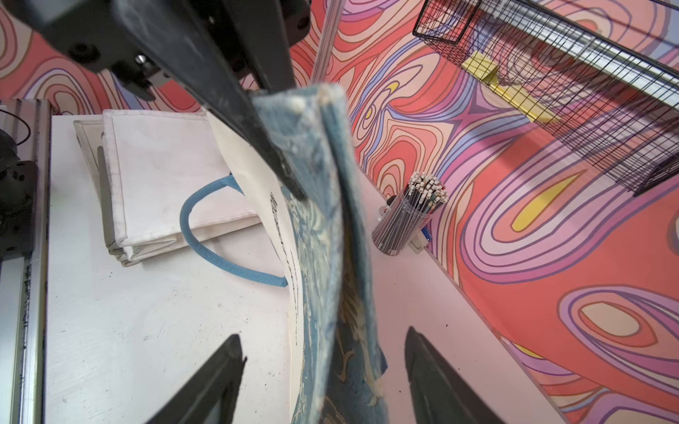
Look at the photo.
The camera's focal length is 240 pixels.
Camera distance of the surface at (433,370) in metres? -> 0.079
Camera distance of the surface at (592,165) in metres? -> 0.396
Camera distance of the surface at (456,257) in metres? -> 0.605
Camera distance of the surface at (528,351) in metres? -> 0.516
